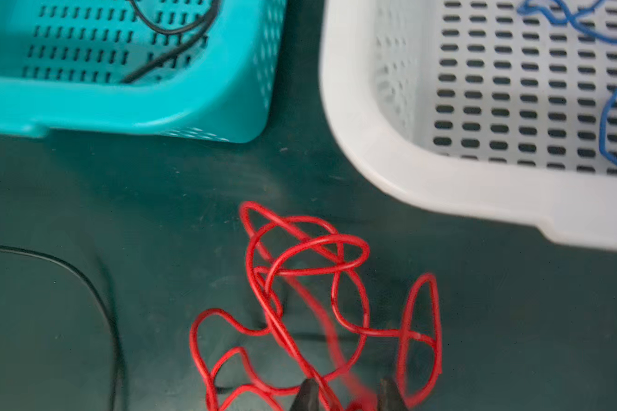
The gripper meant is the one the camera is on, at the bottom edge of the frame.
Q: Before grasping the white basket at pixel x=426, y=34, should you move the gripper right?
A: yep
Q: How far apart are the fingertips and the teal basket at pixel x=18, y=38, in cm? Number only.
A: 31.0
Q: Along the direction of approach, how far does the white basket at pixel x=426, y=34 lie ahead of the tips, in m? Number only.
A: 0.156
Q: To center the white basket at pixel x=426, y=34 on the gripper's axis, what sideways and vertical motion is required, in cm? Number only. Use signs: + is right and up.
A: [5.1, 9.5]
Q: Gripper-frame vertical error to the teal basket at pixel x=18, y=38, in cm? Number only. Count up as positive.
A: 9.4
